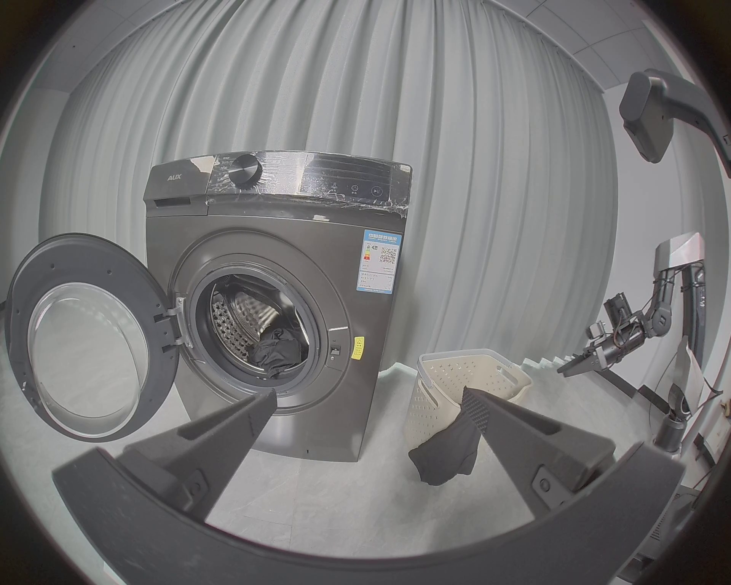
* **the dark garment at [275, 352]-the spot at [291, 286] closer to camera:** the spot at [291, 286]
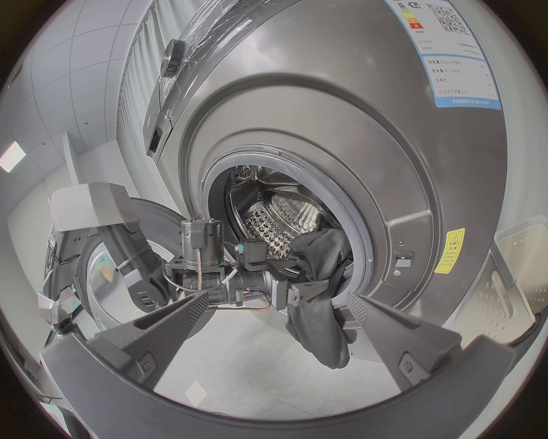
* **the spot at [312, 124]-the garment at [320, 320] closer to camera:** the spot at [312, 124]
